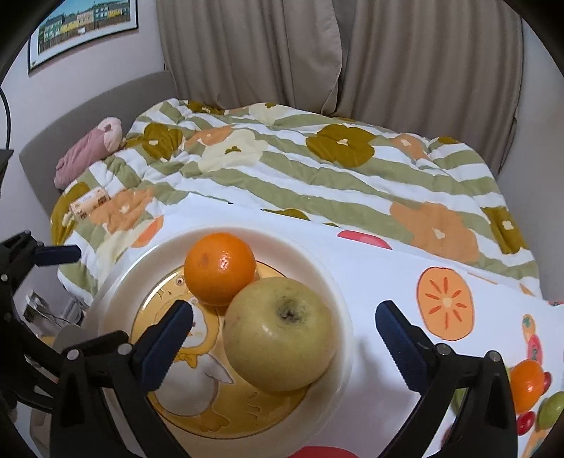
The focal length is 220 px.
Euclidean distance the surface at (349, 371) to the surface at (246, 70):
1.327 meters.
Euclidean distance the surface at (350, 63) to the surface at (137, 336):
1.158 meters.
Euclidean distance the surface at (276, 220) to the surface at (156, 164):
0.710 meters.
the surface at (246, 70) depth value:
0.916 meters.
